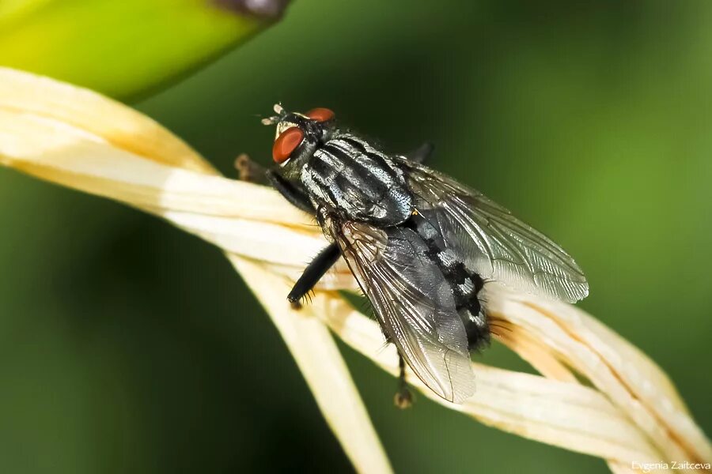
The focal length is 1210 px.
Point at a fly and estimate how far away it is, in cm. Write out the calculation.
Pixel: (412, 244)
Edge pixels: (263, 121), (573, 301)
Size in pixels = sqrt((573 - 263)^2 + (301 - 121)^2) = 358 px
Actual size ≈ 1.4 cm
Depth = focal length * actual size / size in pixels = 1210 * 1.4 / 358 = 4.7 cm
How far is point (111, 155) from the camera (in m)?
0.04
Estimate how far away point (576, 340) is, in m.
0.04
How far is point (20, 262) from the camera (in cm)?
4.8
